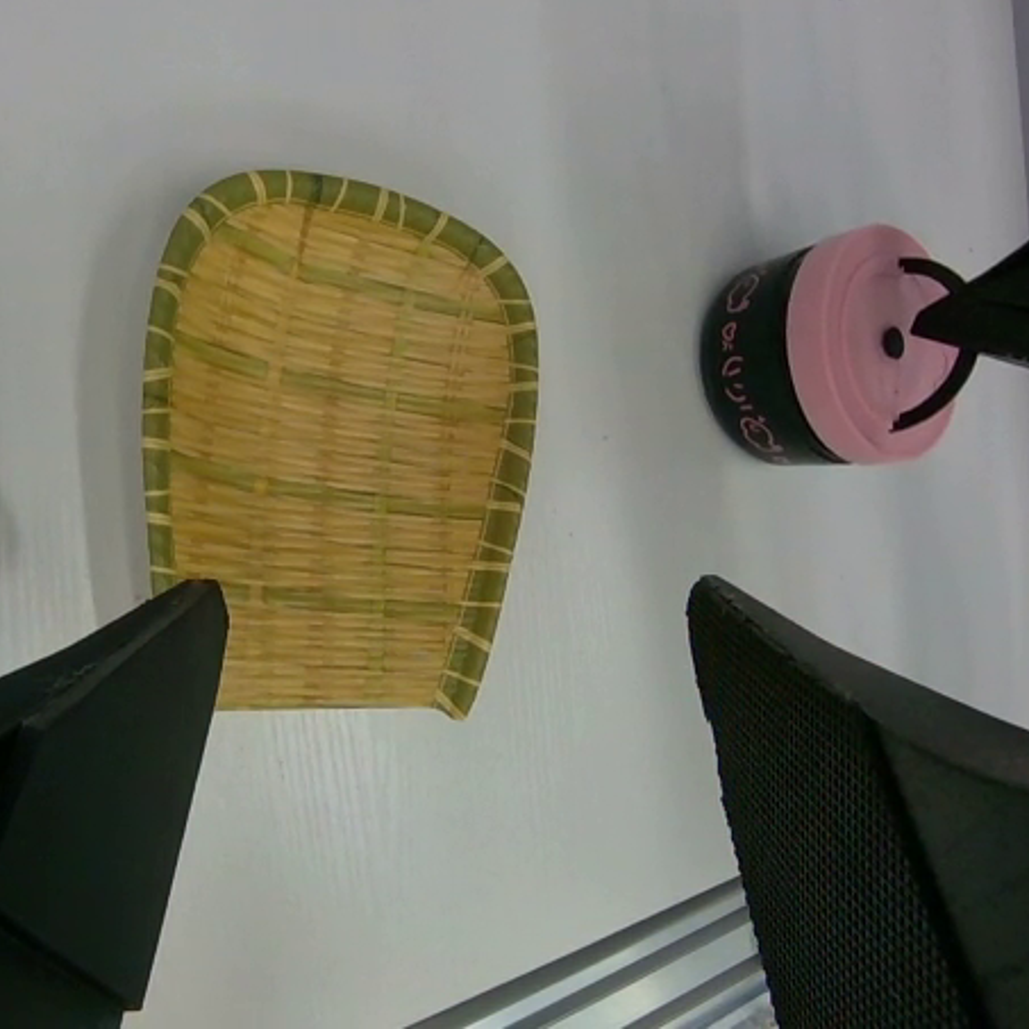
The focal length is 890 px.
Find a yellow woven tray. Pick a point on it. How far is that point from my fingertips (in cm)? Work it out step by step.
Where the fingertips would meet: pixel (448, 600), depth ≈ 14.9 cm
Yellow woven tray: pixel (344, 341), depth ≈ 37.4 cm
Ahead = object depth - fingertip depth = 37.4 - 14.9 = 22.5 cm
Right of the fingertips ≈ -4.3 cm
Down from the fingertips ≈ -8.0 cm
Total distance = √(ahead² + right² + down²) = √(22.5² + (-4.3)² + (-8.0)²) = 24.3 cm
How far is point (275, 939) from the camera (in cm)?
35.8
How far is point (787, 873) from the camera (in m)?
0.11
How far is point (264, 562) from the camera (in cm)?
34.3
